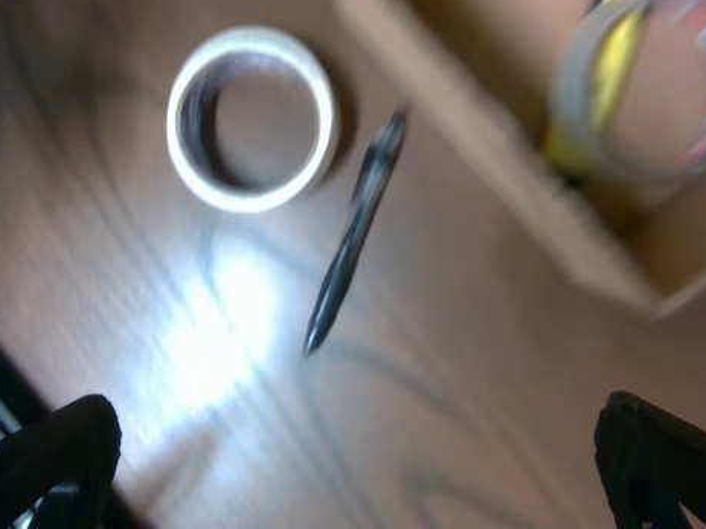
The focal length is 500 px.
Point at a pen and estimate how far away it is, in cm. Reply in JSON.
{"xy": [356, 235], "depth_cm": 27.7}
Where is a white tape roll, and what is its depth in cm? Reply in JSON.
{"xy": [250, 118], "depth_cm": 28.2}
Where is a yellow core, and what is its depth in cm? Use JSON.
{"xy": [650, 73], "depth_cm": 24.6}
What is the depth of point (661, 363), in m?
0.26
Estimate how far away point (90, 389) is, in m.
0.31
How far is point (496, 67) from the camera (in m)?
0.26
